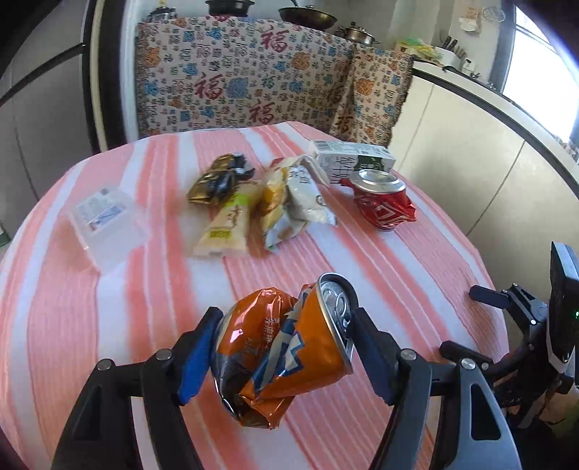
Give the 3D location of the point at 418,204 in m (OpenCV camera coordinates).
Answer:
(0.198, -0.068, 0.288)

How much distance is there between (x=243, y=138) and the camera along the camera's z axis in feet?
1.09

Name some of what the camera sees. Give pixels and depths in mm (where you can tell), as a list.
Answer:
- clear plastic box [105, 226]
- crushed red can [384, 204]: 219 mm
- milk carton [353, 161]: 262 mm
- crushed orange can [286, 347]: 90 mm

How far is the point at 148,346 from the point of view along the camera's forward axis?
0.378 ft

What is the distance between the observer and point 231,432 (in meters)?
0.09

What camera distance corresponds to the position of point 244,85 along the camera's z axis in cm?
72.1

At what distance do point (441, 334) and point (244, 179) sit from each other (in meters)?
0.24

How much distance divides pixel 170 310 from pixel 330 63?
1.12 meters

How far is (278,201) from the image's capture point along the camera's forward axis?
17.7 cm

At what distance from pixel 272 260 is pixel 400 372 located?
133 mm

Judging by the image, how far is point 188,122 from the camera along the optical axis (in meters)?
0.76

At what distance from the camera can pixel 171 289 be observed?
14.7 cm

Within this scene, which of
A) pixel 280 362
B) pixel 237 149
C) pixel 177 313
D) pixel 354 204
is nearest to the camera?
pixel 280 362

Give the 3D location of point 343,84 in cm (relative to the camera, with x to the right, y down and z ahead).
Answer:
(28.2, -82.1, 85.6)

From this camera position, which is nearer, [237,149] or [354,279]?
[354,279]

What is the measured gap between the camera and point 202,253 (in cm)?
17.0

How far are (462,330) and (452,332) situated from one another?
17mm
